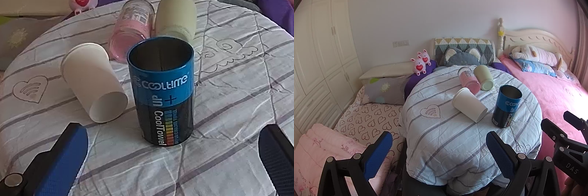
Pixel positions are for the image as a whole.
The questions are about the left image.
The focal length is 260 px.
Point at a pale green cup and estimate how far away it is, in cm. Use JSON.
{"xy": [177, 20], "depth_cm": 43.0}
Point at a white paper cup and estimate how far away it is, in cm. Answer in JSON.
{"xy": [92, 81], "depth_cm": 30.7}
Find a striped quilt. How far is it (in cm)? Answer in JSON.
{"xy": [219, 74], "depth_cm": 39.6}
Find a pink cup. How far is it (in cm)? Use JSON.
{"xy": [133, 24], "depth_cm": 41.3}
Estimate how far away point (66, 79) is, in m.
0.34
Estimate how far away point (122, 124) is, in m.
0.32
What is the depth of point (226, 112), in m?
0.33
